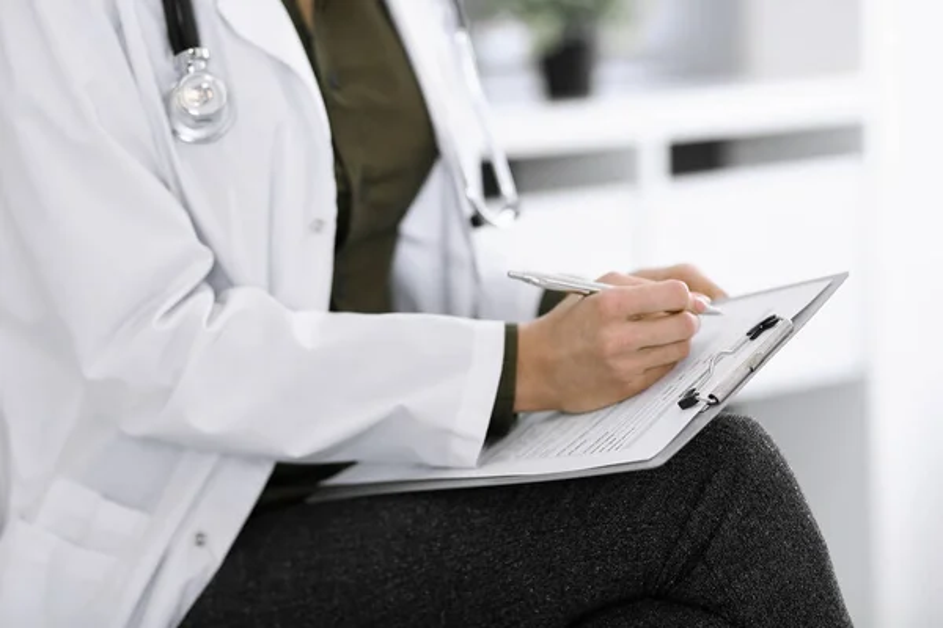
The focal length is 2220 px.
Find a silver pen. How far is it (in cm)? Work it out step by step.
Pixel: (576, 286)
Edge pixels: (508, 273), (722, 311)
Span in the image = sqrt((722 - 508)^2 + (311 - 273)^2) = 217 px
True span ≈ 13.3 cm
Depth = focal length * true span / span in the image = 2220 * 13.3 / 217 = 136.1 cm
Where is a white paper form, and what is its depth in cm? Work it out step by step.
Pixel: (613, 421)
Edge pixels: (326, 482), (825, 284)
Span in the image = sqrt((825 - 326)^2 + (482 - 284)^2) = 537 px
True span ≈ 33.0 cm
Depth = focal length * true span / span in the image = 2220 * 33.0 / 537 = 136.4 cm
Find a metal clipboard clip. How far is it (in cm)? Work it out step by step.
Pixel: (745, 368)
Edge pixels: (681, 408), (788, 319)
Span in the image = sqrt((788 - 681)^2 + (408 - 319)^2) = 139 px
True span ≈ 8.2 cm
Depth = focal length * true span / span in the image = 2220 * 8.2 / 139 = 131.0 cm
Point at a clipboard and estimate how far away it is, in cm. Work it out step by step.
Pixel: (686, 401)
Edge pixels: (308, 500), (846, 278)
Span in the image = sqrt((846 - 308)^2 + (500 - 278)^2) = 582 px
True span ≈ 34.0 cm
Depth = focal length * true span / span in the image = 2220 * 34.0 / 582 = 129.7 cm
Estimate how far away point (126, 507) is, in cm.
138.9
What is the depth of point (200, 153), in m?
1.410
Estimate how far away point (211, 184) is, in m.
1.411
